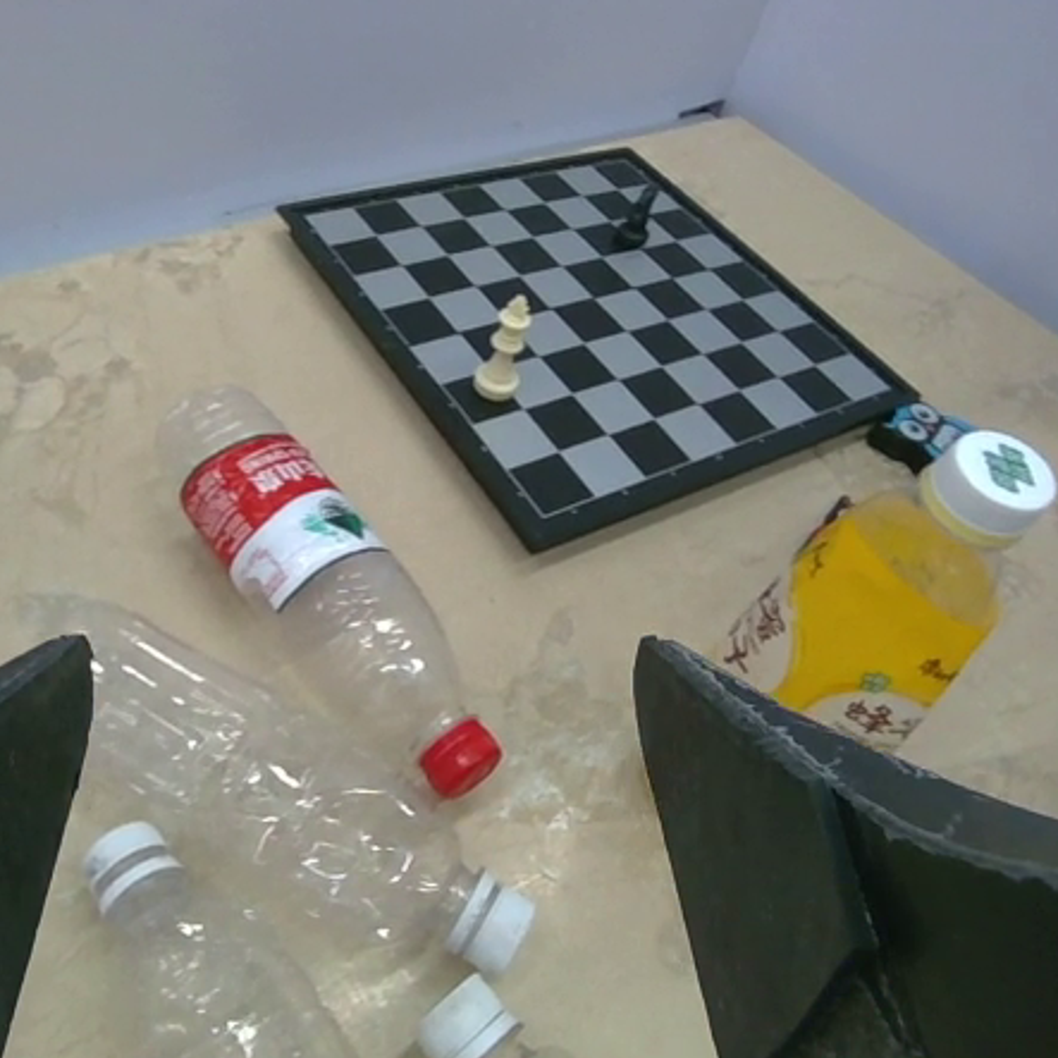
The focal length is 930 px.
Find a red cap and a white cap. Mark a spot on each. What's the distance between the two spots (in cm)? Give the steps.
Red cap: pixel (462, 758), depth ≈ 36.6 cm
White cap: pixel (488, 932), depth ≈ 32.5 cm
Difference in the image plane ≈ 5.1 cm
Depth difference = 36.6 - 32.5 = 4.1 cm
Total distance = √(difference in the image plane² + depth difference²) = √(5.1² + 4.1²) = 6.5 cm
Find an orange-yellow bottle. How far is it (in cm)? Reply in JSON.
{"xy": [882, 607], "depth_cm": 29.1}
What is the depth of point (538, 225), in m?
0.663
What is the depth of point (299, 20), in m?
0.602
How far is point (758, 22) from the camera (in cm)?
86.6
